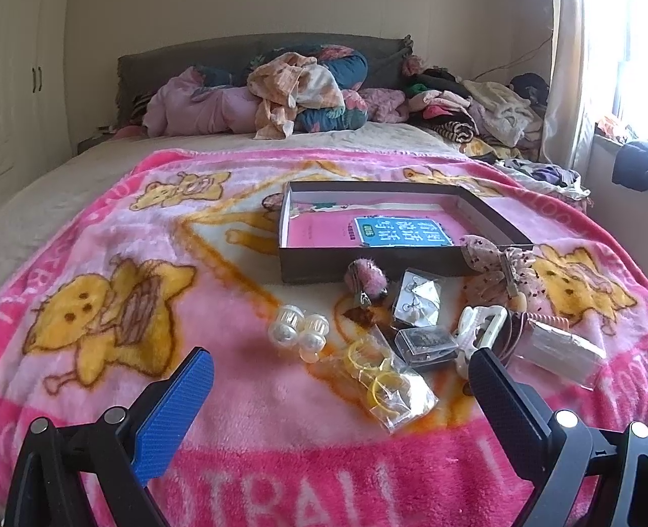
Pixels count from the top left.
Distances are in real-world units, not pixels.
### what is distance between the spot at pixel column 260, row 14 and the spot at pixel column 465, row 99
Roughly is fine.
roughly 159 centimetres

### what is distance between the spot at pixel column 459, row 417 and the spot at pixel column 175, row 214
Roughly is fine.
roughly 47 centimetres

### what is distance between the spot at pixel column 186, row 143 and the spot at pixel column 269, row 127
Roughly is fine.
roughly 36 centimetres

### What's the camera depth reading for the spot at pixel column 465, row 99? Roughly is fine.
roughly 157 centimetres

